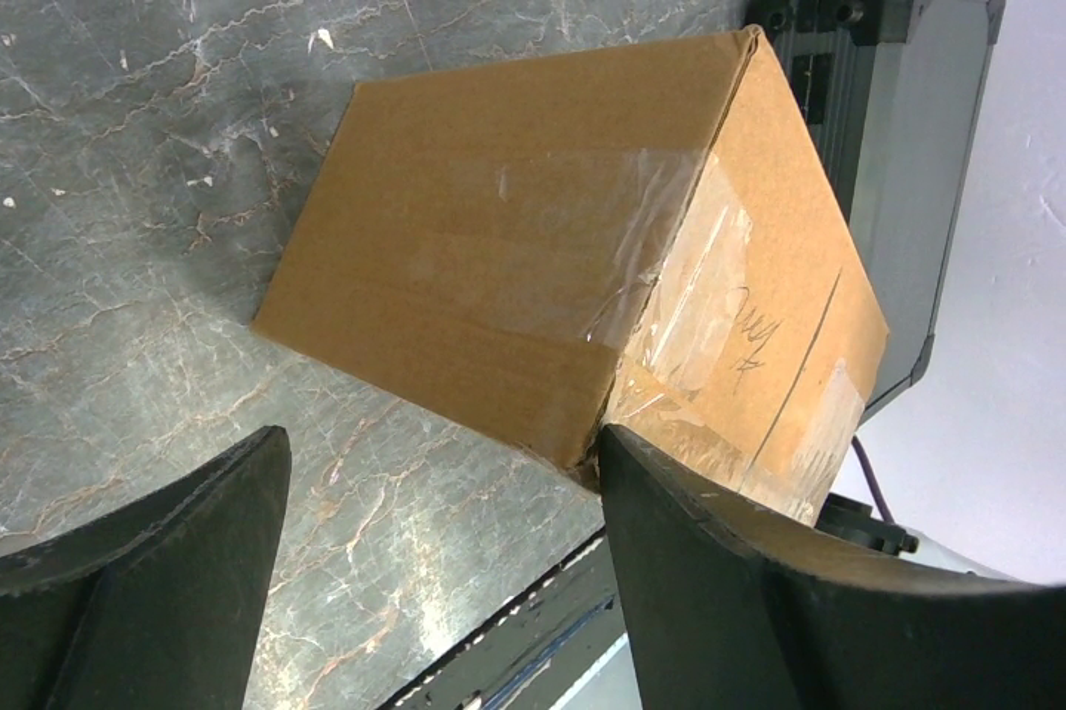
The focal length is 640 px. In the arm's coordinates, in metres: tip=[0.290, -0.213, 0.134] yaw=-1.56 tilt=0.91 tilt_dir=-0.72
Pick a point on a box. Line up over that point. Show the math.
Box: at (570, 265)
Spot straight below the gripper: (222, 342)
Offset right in the picture ≈ 0.036 m
Offset up in the picture ≈ 0.038 m
Picture right, in the arm's axes = (cos(yaw), sin(yaw)) = (cos(-1.56), sin(-1.56)) = (0.011, -1.000)
Picture up, in the arm's axes = (-sin(yaw), cos(yaw)) = (1.000, 0.011)
Move = offset right * picture right + offset up * picture up = 0.036 * (0.011, -1.000) + 0.038 * (1.000, 0.011) = (0.038, -0.036) m
New position = tip + move = (0.290, -0.213) + (0.038, -0.036) = (0.328, -0.249) m
Distance to move = sqrt(0.038^2 + (-0.036)^2) = 0.052 m
Already lined up (within 0.02 m)? 0.052 >= 0.02, so no
